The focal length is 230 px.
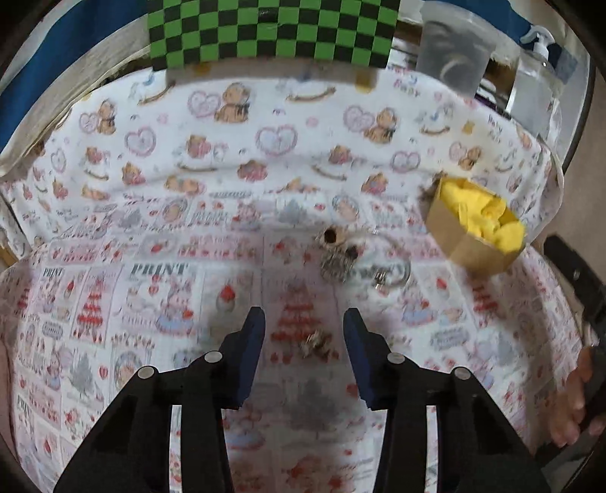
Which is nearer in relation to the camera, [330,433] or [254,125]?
[330,433]

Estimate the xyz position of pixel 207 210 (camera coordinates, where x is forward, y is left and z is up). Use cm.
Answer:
(20.7, 9.0, 4.1)

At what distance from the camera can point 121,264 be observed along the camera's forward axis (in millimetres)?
158

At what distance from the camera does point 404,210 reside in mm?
236

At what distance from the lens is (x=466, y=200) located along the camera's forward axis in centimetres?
22.9

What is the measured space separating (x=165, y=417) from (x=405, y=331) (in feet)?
0.504

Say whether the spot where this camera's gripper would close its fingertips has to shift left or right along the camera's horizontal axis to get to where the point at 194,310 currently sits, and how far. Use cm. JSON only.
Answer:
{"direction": "left", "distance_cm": 7.3}

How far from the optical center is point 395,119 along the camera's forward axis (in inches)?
6.92

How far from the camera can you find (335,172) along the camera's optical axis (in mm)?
224

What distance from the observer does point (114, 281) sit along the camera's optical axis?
147mm

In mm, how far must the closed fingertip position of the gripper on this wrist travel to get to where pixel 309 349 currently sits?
28

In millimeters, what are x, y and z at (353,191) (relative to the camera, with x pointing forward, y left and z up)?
(244, -57, 67)

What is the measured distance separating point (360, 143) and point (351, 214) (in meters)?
0.070

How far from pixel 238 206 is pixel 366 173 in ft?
0.442

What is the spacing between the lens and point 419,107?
165mm

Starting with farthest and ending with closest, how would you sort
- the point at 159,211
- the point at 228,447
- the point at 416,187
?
the point at 416,187 → the point at 159,211 → the point at 228,447

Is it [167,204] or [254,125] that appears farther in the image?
[167,204]

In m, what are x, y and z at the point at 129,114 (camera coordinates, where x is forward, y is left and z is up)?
(0.138, 0.155, 0.125)

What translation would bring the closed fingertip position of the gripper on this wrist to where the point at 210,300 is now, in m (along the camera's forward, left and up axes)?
(0.020, 0.063, 0.002)

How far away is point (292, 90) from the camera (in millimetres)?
153

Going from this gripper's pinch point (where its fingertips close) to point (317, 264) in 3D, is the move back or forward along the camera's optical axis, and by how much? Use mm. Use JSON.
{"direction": "forward", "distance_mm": 52}

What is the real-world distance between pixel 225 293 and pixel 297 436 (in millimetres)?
106

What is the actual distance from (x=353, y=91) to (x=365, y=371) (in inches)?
7.66

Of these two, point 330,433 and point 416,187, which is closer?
point 330,433

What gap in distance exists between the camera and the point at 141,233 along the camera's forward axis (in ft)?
0.607

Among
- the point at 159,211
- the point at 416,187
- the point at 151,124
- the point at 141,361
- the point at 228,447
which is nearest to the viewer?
the point at 228,447

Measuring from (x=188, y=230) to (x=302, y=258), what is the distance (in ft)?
0.343
